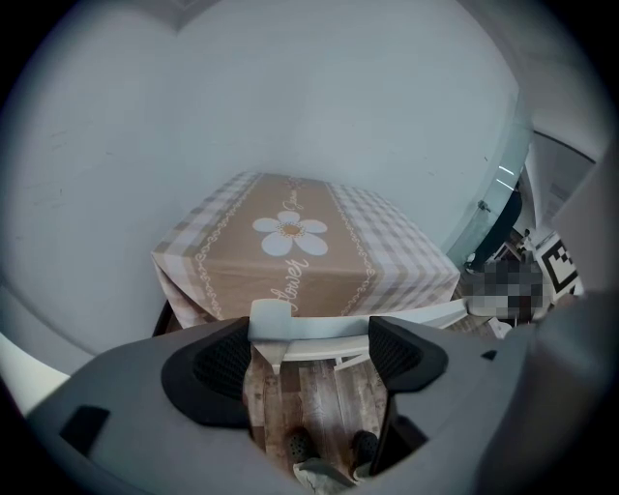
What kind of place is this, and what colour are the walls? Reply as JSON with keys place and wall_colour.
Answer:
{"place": "indoor room", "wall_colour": "white"}
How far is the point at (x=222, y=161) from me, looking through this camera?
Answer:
62.6 centimeters
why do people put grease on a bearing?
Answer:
Grease cuts friction and wear between the moving parts and helps keep out dirt and moisture.
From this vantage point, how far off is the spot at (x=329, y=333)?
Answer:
9.8 centimeters
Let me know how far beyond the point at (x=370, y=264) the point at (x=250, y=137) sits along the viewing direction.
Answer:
30.2 centimeters
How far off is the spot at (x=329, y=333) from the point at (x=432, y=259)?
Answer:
41.9 centimeters
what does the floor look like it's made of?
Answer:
It looks like wood planks, or a wood-effect covering.
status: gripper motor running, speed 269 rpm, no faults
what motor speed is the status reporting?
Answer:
The status reports a motor speed of 269 rpm.
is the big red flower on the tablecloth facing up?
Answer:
The big flower on the tablecloth is white, not red, and yes, it's on the top face.
